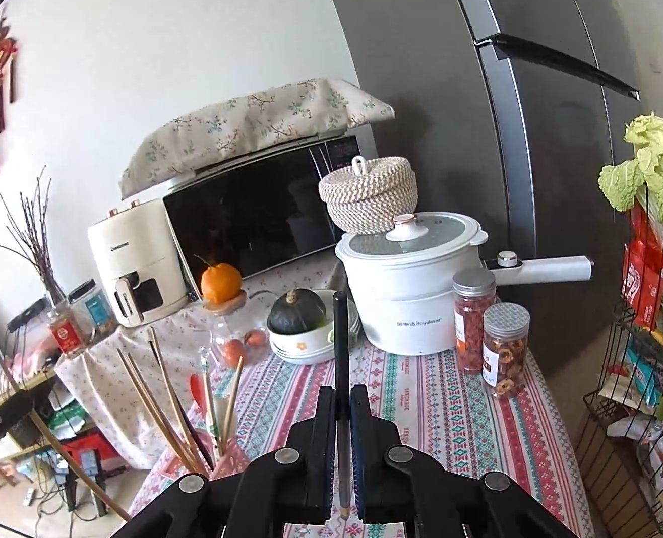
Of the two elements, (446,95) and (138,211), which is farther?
(138,211)

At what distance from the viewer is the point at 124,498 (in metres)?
0.592

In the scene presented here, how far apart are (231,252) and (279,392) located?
1.077 feet

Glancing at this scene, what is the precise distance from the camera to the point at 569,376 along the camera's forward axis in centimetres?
62.8

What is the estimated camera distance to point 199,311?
2.328ft

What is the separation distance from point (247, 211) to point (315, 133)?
0.221 meters

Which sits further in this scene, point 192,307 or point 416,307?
point 192,307

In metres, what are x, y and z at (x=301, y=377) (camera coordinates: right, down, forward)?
(-0.051, 0.181, 0.501)

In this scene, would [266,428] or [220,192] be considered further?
[220,192]

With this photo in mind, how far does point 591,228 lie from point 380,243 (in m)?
0.553

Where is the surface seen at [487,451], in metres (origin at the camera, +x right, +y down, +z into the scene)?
(0.181, 0.205, 0.279)

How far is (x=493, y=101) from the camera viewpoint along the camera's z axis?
459 millimetres

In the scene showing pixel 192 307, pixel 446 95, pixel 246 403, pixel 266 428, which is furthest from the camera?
pixel 192 307

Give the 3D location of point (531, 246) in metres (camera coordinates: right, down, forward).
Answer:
(0.377, -0.057, 0.503)

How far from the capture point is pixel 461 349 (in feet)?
1.300

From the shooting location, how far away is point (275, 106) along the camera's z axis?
1.901 ft

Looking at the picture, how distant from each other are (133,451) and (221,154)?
2.647ft

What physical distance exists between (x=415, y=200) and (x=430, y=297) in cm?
19.3

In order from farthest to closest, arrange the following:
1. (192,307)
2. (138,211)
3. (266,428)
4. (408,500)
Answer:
(192,307) → (138,211) → (266,428) → (408,500)

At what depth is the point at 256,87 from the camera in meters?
0.850

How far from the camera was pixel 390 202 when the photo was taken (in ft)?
1.573

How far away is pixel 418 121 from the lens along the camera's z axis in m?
0.705

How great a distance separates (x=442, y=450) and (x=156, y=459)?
76.4 centimetres
